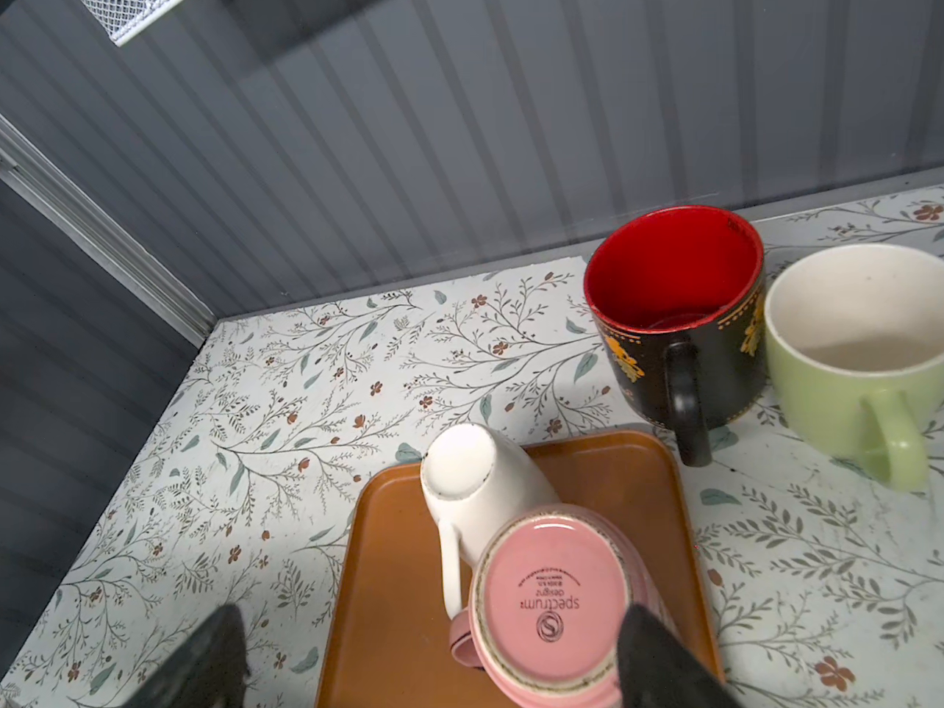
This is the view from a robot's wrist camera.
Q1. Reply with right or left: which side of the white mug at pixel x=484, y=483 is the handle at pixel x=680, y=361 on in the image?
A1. Right.

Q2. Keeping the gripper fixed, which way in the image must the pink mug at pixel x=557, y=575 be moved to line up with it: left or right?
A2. Left.

